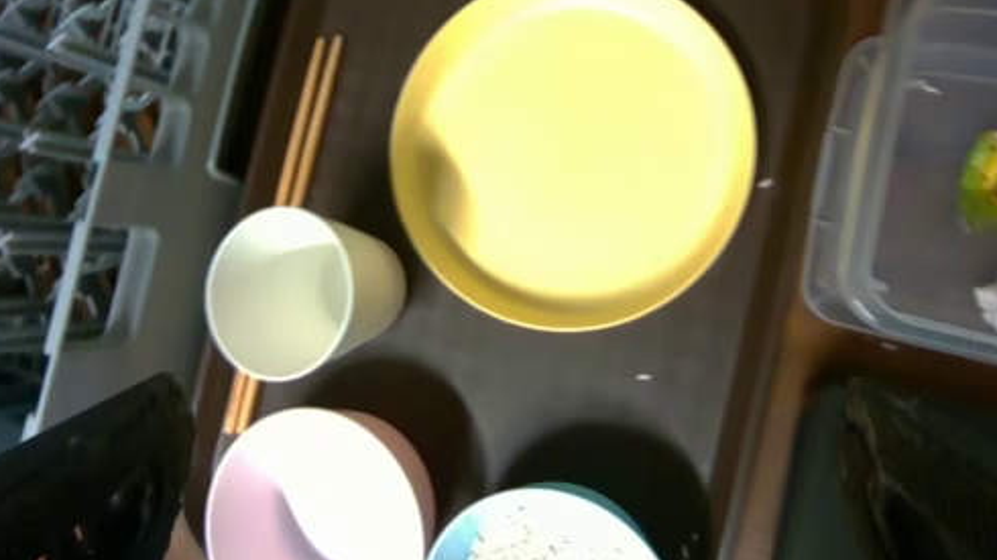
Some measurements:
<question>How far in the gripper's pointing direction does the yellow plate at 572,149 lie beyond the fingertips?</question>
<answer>257 mm.</answer>
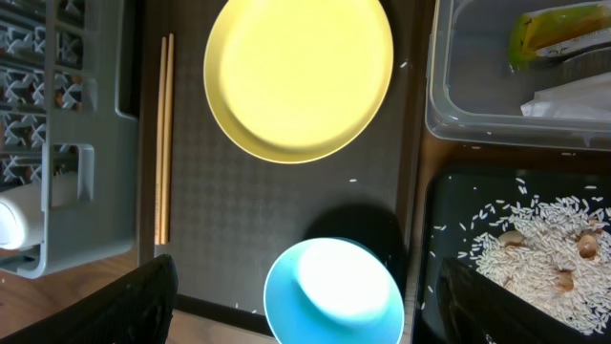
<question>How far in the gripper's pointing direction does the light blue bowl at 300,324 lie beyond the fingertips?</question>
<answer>128 mm.</answer>
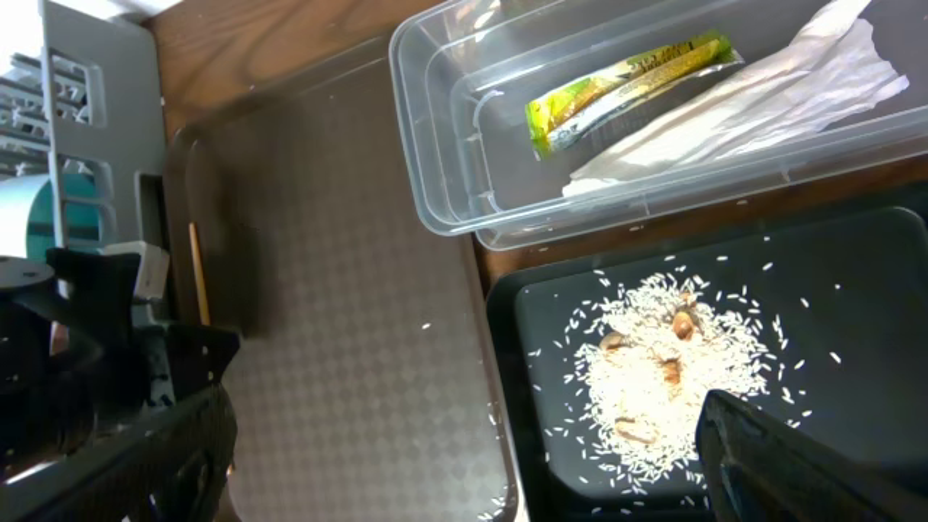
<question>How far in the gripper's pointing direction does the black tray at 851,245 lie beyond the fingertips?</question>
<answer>185 mm.</answer>
